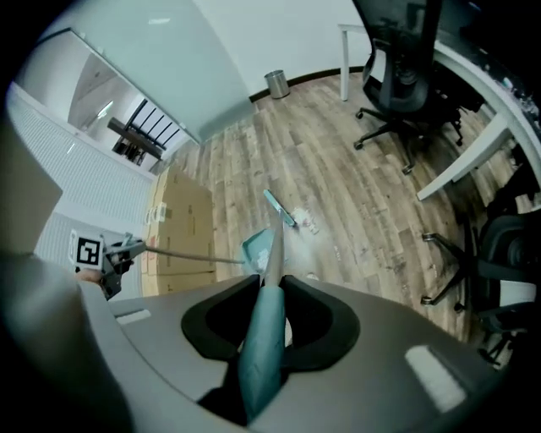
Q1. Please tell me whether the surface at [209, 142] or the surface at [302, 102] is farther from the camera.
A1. The surface at [209, 142]

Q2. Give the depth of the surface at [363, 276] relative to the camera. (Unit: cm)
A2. 57.2 centimetres

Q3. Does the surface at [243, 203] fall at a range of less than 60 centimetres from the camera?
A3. Nope

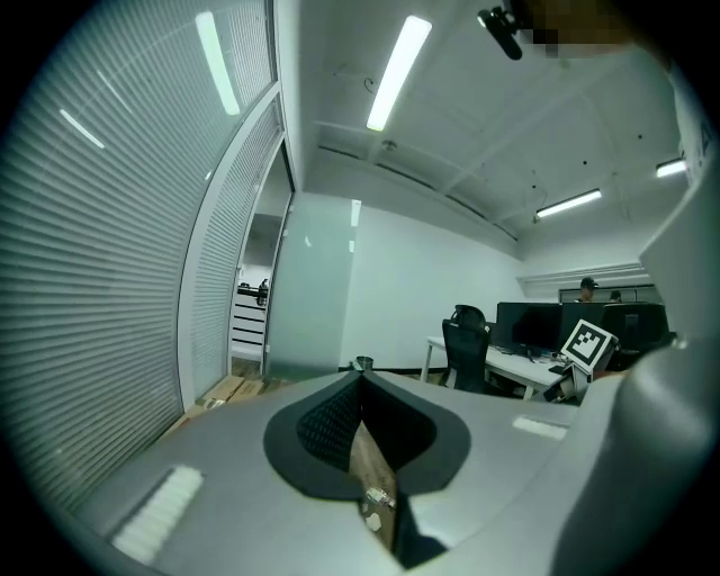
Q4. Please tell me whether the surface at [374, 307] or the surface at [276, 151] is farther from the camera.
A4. The surface at [374, 307]

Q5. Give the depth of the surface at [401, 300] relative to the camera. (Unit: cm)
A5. 243.7 centimetres

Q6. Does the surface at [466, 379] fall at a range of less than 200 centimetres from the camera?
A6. Yep

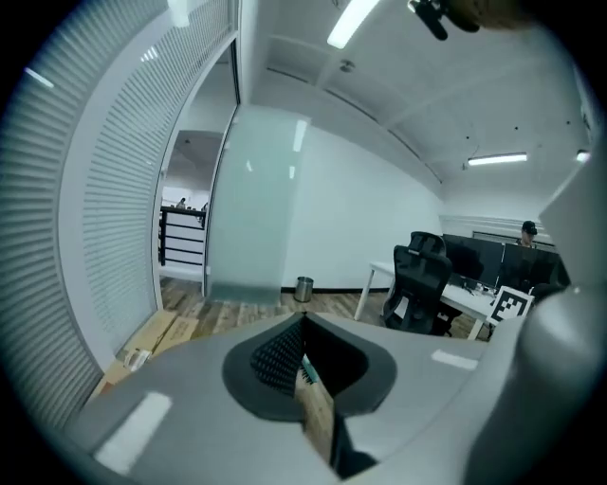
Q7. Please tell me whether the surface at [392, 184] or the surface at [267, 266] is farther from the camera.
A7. The surface at [392, 184]

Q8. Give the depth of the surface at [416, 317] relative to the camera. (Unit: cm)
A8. 81.9 centimetres

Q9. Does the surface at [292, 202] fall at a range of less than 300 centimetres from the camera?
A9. Yep

